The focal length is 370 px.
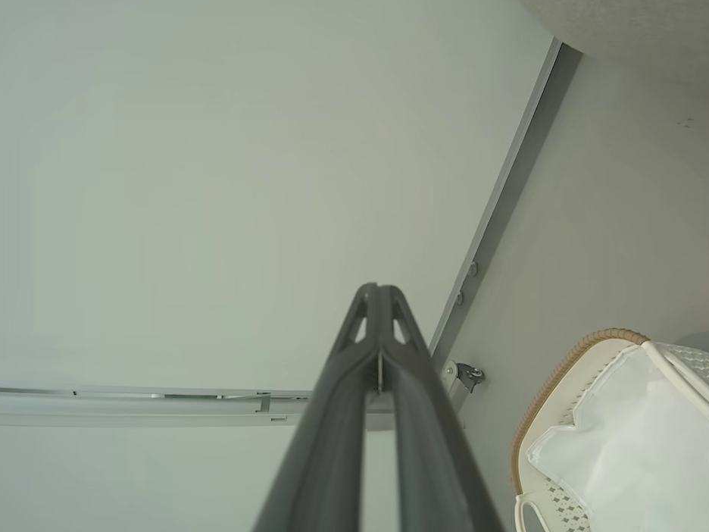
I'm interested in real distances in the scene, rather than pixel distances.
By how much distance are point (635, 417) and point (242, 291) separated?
0.702m

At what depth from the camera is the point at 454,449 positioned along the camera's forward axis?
6.1cm

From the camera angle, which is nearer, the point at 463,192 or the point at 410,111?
the point at 410,111

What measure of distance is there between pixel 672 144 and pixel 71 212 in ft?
3.105

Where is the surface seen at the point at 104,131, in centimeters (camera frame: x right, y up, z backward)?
(-40.3, 21.8, -60.1)

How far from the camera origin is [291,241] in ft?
2.476

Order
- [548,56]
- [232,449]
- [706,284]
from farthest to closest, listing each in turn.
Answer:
[232,449] → [548,56] → [706,284]

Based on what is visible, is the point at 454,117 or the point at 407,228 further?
the point at 407,228

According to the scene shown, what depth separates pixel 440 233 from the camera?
0.779 m

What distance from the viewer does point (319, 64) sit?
23.27 inches

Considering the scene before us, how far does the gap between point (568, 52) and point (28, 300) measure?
1.137 m

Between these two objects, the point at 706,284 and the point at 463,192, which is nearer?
the point at 706,284

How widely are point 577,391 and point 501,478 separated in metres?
0.395

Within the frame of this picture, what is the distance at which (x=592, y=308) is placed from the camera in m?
0.570

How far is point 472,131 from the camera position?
67.0 cm

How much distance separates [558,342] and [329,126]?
0.546 metres

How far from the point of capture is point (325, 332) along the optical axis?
0.892m

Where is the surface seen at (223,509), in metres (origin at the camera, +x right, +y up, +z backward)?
(-0.241, -0.451, -0.689)

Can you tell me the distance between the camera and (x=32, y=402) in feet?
2.643

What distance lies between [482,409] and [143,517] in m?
0.697

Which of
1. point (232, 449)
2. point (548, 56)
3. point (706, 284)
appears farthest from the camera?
point (232, 449)

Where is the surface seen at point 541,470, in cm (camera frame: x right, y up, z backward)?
(25.2, -27.7, -48.9)

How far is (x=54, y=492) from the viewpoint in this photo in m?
0.658
